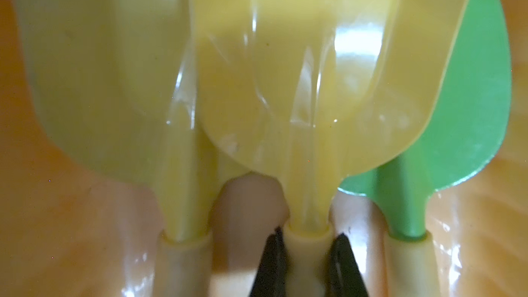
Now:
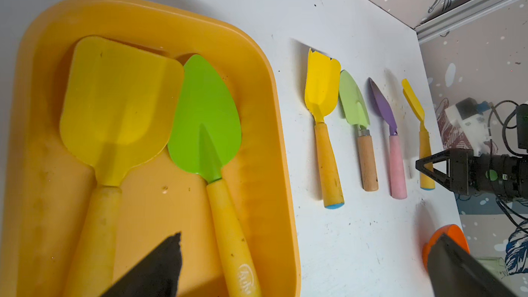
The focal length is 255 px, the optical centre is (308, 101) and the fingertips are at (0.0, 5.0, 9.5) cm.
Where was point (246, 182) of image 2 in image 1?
[491, 240]
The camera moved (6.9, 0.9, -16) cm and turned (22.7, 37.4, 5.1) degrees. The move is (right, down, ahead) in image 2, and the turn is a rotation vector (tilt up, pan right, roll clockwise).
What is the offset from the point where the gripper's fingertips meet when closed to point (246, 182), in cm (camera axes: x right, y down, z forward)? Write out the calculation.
Same point in image 1: (491, 240)
Lens distortion: small
Without the rotation = (491, 240) rotated by (-22.7, -37.4, -5.1) degrees = (336, 341)
Parallax in y = 341 - 182 = 159 px
Pixels from centre = 341 - 101 = 240 px
Depth = (focal length * move down - pixels from centre * move ahead) / parallax = (255 * 0.9 - 240 * (-16)) / 159 = (229.5 - (-3840)) / 159 = 4069.5 / 159 = 25.6 cm
Right of the camera ~ -6.2 cm
Down from the camera ~ 7.7 cm
From the fingertips = (right, down, depth) - fingertips = (-6.2, 7.7, 25.6) - (0.0, 5.0, 9.5) = (-6.2, 2.7, 16.1) cm
Between the fingers? no
